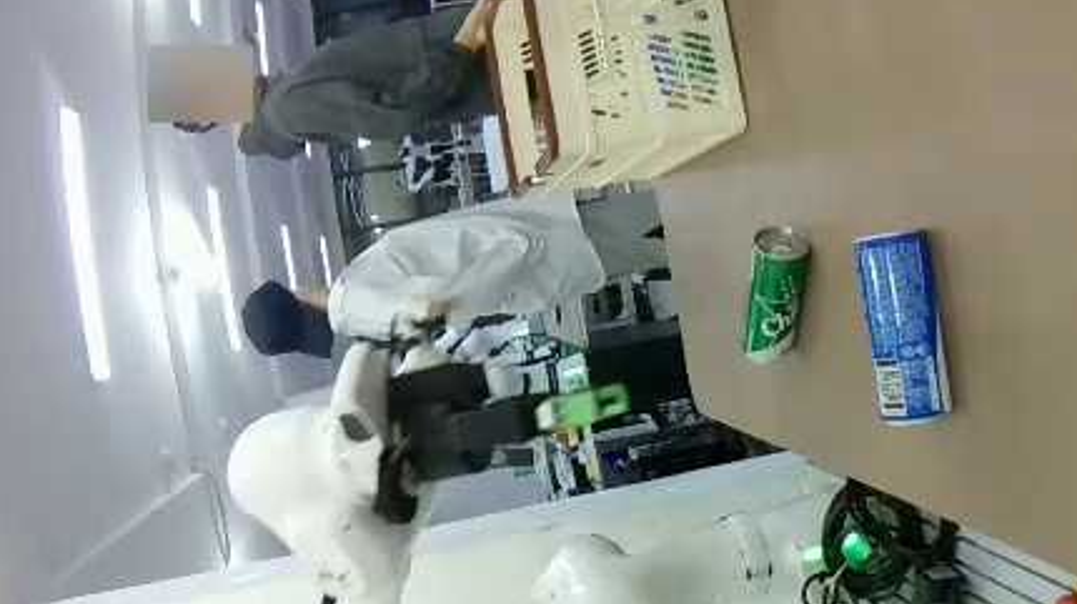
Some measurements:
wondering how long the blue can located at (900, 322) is I'd put the blue can located at (900, 322) at 13.3 cm.
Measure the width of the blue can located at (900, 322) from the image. Roughly 5.2 cm.
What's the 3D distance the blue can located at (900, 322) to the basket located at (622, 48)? They're about 43.5 cm apart.
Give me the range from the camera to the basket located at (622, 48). Its depth is about 84.7 cm.
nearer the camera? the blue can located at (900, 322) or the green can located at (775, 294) The blue can, by the look of it.
